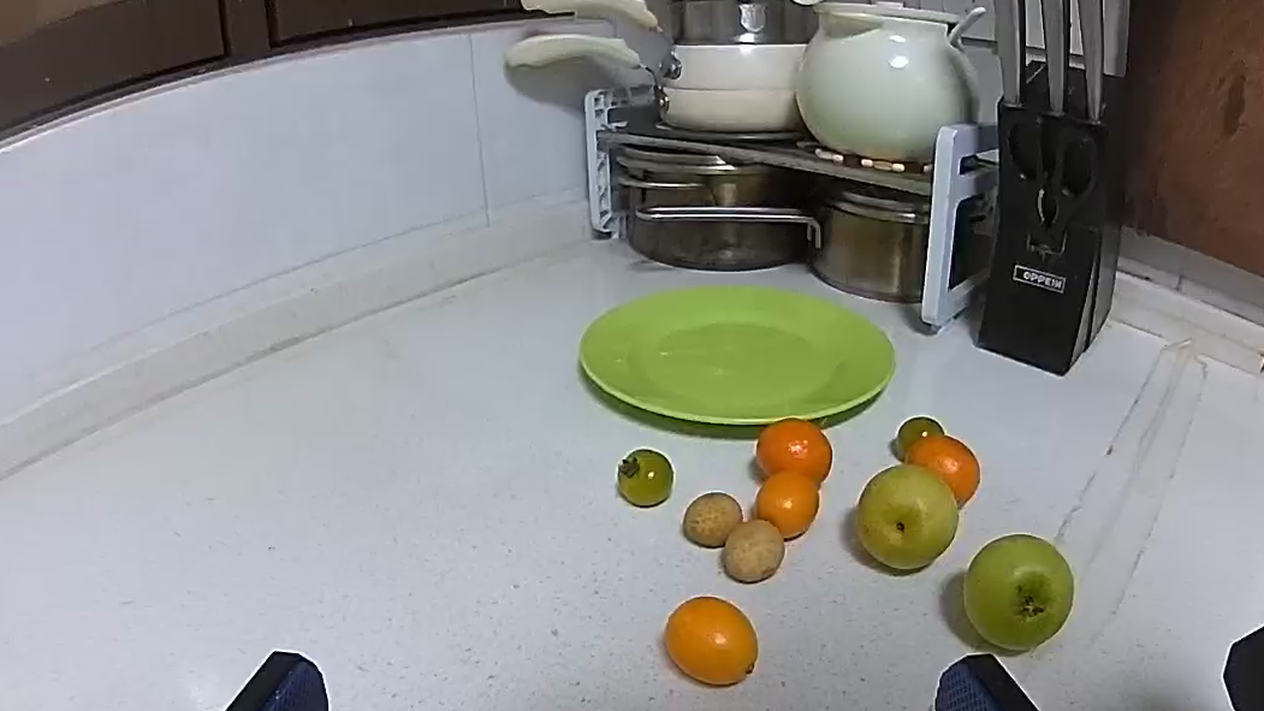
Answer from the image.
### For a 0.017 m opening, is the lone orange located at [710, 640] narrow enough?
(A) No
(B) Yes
(A) No

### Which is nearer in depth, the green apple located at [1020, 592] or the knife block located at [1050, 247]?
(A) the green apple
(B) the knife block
(A) the green apple

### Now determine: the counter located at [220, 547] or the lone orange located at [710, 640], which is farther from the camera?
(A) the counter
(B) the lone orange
(A) the counter

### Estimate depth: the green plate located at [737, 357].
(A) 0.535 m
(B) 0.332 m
(A) 0.535 m

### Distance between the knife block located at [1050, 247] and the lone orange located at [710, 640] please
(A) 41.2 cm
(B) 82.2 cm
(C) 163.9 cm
(A) 41.2 cm

